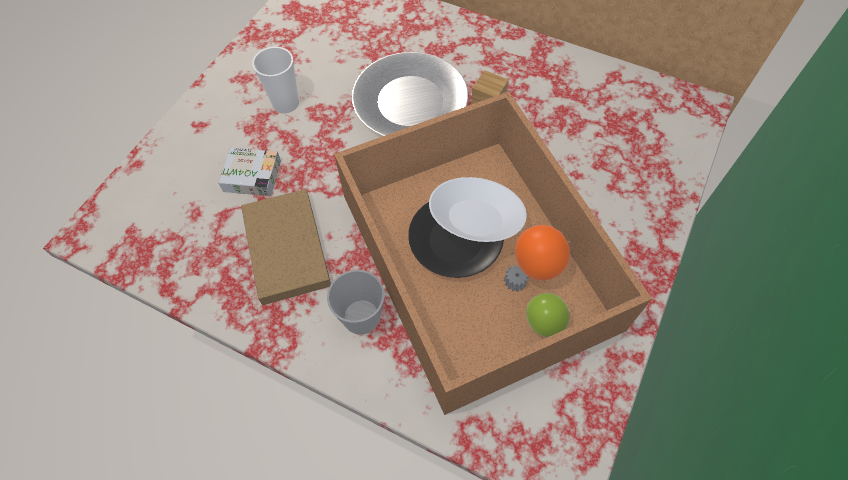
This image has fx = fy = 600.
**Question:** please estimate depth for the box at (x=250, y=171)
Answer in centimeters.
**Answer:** 101.7cm

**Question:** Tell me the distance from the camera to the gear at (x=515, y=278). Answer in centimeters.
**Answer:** 91.5cm

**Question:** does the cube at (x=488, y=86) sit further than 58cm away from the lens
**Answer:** Yes

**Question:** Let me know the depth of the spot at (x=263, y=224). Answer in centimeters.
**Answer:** 96.7cm

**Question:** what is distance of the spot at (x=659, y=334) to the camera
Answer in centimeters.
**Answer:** 128.2cm

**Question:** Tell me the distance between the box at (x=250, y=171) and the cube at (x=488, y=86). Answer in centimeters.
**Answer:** 44.1cm

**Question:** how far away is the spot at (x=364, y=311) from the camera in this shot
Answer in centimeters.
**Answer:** 91.6cm

